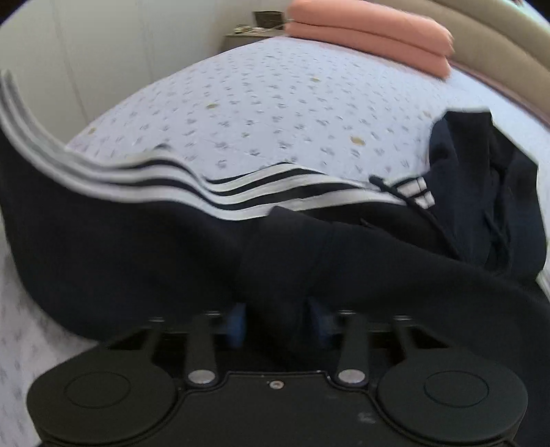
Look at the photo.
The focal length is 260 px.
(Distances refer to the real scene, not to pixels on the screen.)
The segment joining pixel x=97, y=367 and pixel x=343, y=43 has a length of 0.98 metres.
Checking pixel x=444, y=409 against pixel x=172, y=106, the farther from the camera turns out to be pixel x=172, y=106.
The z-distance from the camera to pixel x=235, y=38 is 1.18 metres.
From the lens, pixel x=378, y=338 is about 0.08 metres away.
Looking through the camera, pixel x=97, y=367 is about 0.05 metres away.
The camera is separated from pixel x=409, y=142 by 0.29 metres.
